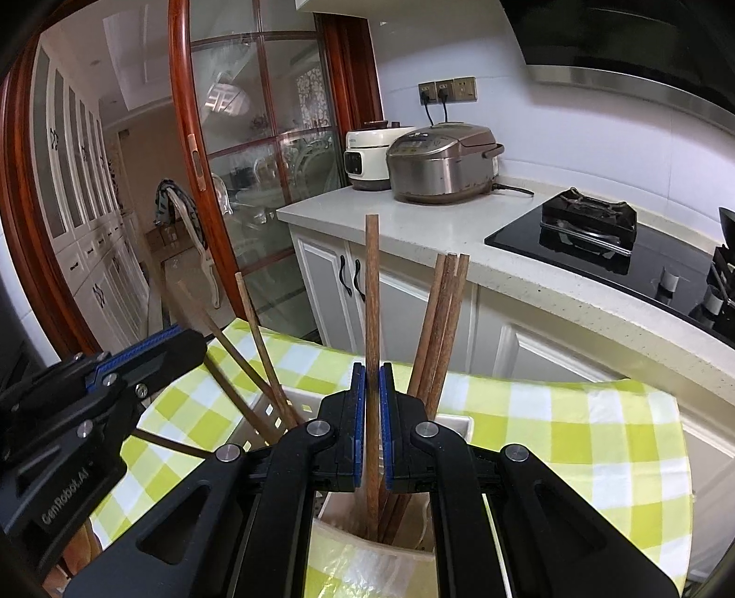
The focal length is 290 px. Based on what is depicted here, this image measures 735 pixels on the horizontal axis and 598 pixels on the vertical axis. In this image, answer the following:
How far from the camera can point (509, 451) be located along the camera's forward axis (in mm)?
65

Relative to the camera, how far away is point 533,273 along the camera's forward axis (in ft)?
1.23

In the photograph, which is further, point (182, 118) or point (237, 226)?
point (237, 226)

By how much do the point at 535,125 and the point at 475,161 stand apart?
0.30 metres

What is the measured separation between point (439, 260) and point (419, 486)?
0.11m

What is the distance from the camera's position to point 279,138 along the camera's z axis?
40.39 inches

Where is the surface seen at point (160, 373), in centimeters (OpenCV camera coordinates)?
(-8.1, 2.9, 8.8)

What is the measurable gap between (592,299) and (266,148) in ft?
3.84

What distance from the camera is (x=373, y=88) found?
1.03 m

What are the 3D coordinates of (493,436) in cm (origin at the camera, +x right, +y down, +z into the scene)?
(14.1, 15.4, 27.4)

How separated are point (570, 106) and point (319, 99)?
3.356 ft

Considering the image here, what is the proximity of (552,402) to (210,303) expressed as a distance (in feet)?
8.16

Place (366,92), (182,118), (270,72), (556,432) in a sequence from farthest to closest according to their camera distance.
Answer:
(366,92)
(270,72)
(182,118)
(556,432)

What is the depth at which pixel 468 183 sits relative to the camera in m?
0.69

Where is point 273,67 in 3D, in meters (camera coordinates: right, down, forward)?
(-0.391, -0.959, 0.857)

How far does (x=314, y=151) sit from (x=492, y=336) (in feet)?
3.60

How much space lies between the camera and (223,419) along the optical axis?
0.34 m

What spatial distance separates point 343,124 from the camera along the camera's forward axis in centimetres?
113.5

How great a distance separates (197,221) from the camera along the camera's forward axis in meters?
1.85

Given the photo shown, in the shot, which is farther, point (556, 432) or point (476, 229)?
point (476, 229)

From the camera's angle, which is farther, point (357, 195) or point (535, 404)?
point (357, 195)

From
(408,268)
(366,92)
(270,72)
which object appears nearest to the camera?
(408,268)

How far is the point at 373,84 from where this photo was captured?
3.366ft
